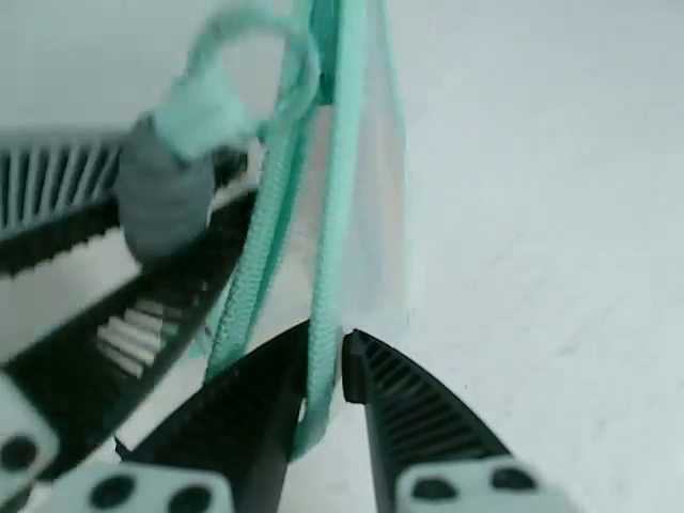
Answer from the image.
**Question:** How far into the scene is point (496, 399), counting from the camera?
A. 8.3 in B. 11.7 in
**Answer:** B. 11.7 in

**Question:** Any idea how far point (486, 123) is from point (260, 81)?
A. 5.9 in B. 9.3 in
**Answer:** A. 5.9 in

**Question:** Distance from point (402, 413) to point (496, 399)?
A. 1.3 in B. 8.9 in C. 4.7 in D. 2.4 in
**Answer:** B. 8.9 in

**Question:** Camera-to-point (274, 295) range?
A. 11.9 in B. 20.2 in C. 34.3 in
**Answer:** A. 11.9 in

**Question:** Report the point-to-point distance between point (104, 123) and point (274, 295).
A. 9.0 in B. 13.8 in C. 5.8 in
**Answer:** C. 5.8 in

